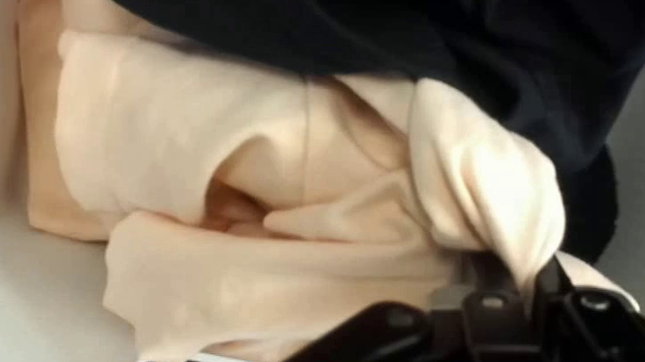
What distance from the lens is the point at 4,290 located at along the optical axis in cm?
23.8

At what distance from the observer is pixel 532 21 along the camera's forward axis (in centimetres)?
16.2

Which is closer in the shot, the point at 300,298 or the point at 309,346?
the point at 309,346

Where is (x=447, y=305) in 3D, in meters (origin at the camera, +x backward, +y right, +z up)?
(-0.128, 0.025, -0.025)

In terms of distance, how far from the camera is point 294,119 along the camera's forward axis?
0.169 meters

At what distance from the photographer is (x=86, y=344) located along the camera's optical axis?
0.759ft

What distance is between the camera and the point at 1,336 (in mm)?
220

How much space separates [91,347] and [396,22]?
0.153 metres

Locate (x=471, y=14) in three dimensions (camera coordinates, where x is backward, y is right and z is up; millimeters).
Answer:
(-161, 37, 42)

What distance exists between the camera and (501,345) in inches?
4.08

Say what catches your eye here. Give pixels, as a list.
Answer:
- peach cloth [170, 119]

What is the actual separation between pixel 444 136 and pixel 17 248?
0.186 m

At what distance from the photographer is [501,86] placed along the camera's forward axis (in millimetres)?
160

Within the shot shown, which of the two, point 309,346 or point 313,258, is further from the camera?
point 313,258

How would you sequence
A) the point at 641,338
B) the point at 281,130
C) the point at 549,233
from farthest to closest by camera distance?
the point at 281,130
the point at 549,233
the point at 641,338

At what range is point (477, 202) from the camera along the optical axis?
0.143 m

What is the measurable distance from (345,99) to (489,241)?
52 mm
